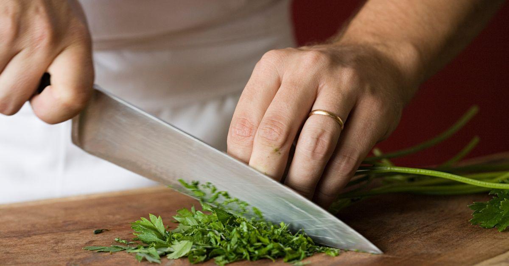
<question>What is the length of the gold wedding ring at its widest or tallest, whichever is longer?
(A) 2.1 cm
(B) 3.3 cm</question>
<answer>A</answer>
<question>What is the distance between the camera and the gold wedding ring?
(A) 41.4 cm
(B) 112.1 cm
(C) 68.2 cm
(D) 184.5 cm</question>
<answer>A</answer>
